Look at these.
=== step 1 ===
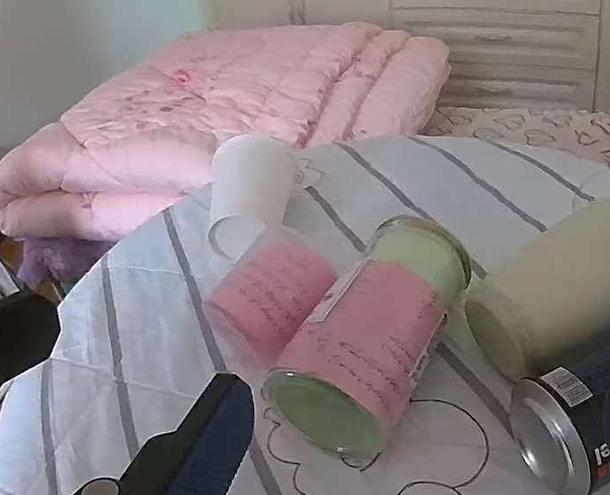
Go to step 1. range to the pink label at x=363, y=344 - 246 millimeters.
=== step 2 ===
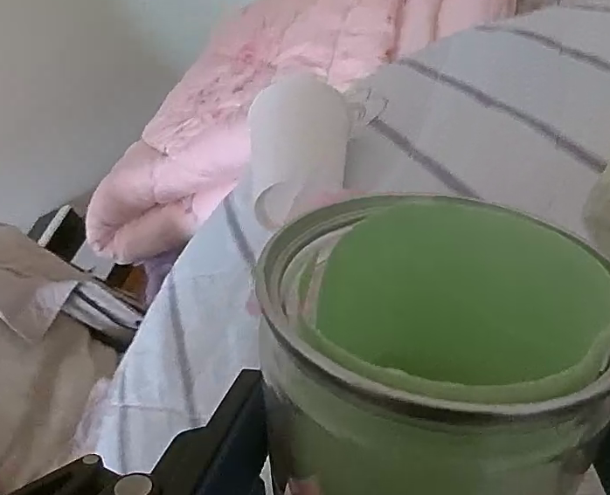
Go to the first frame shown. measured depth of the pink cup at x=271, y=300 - 306 millimeters.
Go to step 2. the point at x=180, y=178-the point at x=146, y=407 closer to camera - The point at x=146, y=407.
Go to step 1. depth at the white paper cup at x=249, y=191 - 394 millimeters.
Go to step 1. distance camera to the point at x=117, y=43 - 2791 millimeters.
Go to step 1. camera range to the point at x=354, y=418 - 236 millimeters.
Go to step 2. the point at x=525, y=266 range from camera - 108 millimeters.
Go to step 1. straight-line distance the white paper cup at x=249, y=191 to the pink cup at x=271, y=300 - 114 millimeters.
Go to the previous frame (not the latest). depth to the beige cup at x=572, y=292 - 247 millimeters.
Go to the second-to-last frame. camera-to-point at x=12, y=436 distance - 306 millimeters.
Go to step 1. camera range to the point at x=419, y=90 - 1268 millimeters.
